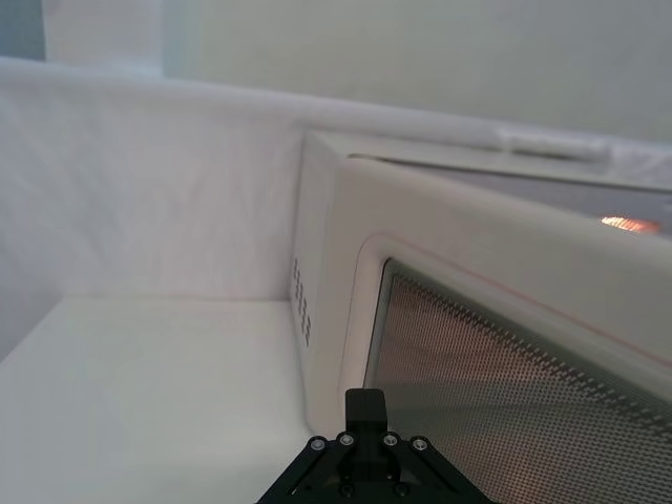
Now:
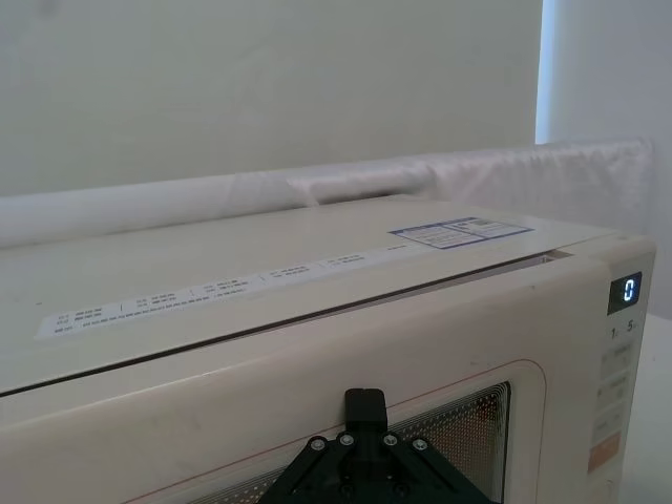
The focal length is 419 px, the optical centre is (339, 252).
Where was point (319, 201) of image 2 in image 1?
[512, 150]
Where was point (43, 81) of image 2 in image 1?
[345, 28]
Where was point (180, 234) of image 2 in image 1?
[423, 145]
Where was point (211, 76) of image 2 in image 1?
[450, 42]
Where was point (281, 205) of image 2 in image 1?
[485, 146]
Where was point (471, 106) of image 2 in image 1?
[656, 107]
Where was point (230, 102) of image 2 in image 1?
[457, 64]
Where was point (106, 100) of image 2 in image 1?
[377, 47]
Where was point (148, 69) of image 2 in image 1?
[410, 30]
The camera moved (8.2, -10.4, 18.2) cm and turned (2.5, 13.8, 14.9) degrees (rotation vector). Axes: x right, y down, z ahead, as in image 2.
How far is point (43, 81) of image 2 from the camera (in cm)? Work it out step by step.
Same point in image 1: (345, 28)
Lens distortion: small
Corrected for the turn = (345, 28) rotated by (-2.5, -13.8, -14.9) degrees = (187, 61)
Shift in x = 187 - 43 = 144 px
Pixels from centre = 187 - 339 = -152 px
Depth = (focal length * move right - pixels from centre * move ahead) / shift = (419 * 8.2 - (-152) * 18.2) / 144 = (3435.8 - (-2766.4)) / 144 = 6202.2 / 144 = 43.1 cm
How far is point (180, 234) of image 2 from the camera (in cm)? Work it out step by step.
Same point in image 1: (423, 145)
Lens distortion: small
Corrected for the turn = (423, 145) rotated by (-2.5, -13.8, -14.9) degrees = (295, 161)
Shift in x = 295 - 180 = 115 px
Pixels from centre = 295 - 339 = -44 px
Depth = (focal length * move right - pixels from centre * move ahead) / shift = (419 * 8.2 - (-44) * 18.2) / 115 = (3435.8 - (-800.8)) / 115 = 4236.6 / 115 = 36.8 cm
